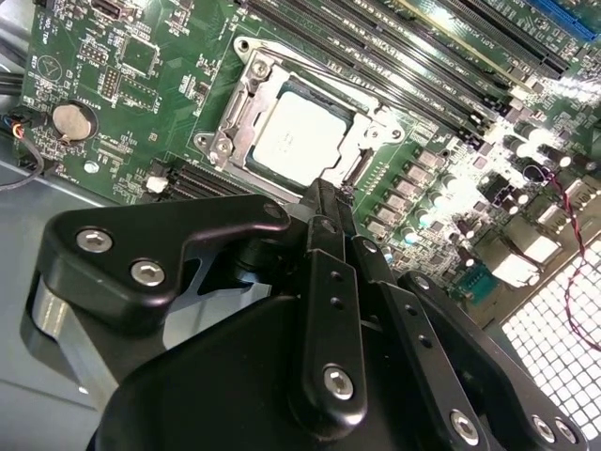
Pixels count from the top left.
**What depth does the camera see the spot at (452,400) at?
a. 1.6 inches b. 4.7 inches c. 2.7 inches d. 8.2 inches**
c.

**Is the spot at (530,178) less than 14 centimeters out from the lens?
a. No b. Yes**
a.

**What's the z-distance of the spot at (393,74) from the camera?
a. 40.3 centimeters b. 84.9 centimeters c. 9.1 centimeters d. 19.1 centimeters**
d.

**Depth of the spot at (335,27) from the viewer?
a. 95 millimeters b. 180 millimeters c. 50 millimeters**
b.

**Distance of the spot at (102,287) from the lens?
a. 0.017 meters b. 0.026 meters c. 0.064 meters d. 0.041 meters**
c.

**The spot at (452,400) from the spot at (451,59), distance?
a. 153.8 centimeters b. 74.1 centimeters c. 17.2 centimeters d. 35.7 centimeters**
c.

